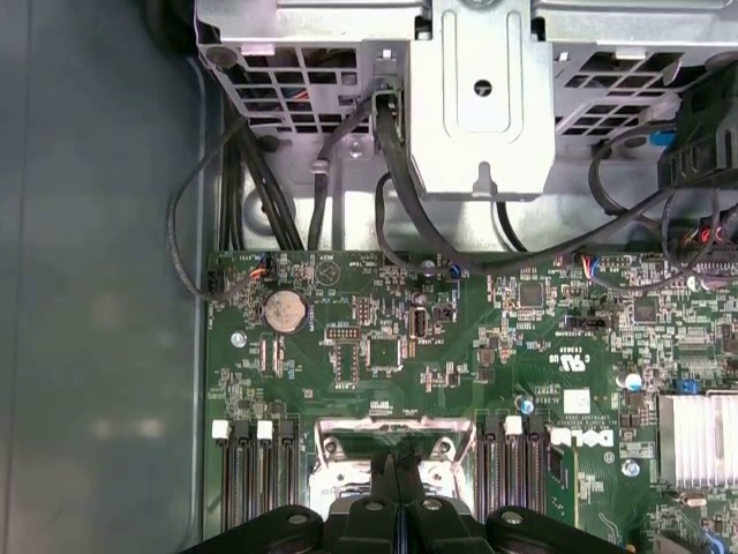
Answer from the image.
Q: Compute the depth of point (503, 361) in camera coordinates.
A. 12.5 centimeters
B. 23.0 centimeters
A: B.
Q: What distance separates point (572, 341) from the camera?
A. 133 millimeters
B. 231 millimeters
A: B.
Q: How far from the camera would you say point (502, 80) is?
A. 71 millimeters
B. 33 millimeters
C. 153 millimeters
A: C.
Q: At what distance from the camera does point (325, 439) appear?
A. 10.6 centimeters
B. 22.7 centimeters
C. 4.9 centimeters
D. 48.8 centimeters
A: B.
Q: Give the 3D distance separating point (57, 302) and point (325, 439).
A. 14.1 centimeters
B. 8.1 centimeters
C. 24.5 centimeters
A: A.
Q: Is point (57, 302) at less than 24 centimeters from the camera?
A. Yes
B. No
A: A.
